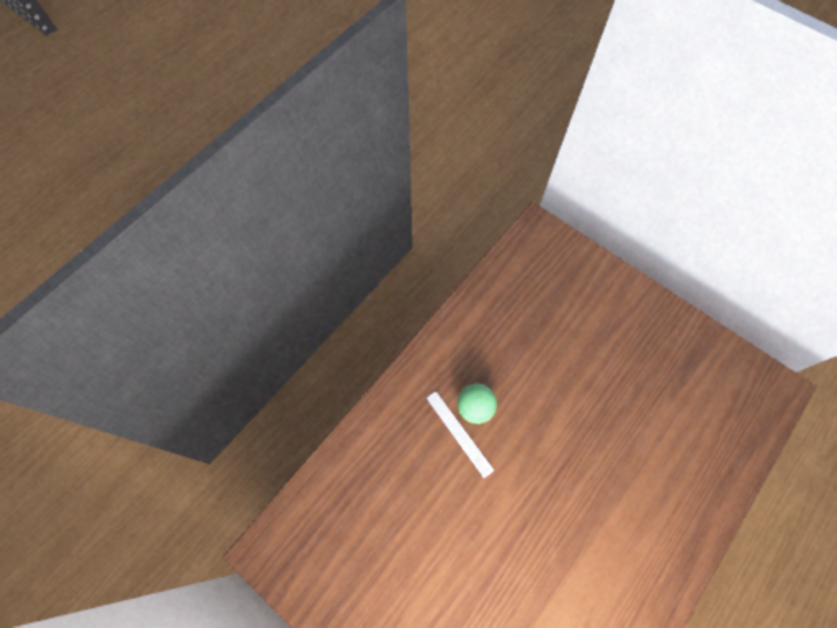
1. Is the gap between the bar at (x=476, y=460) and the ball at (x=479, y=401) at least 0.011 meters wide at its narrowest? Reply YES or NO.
YES
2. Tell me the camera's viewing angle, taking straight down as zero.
About 22°
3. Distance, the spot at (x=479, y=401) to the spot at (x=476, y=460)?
About 0.107 meters
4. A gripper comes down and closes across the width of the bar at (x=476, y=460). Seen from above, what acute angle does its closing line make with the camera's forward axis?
About 55°
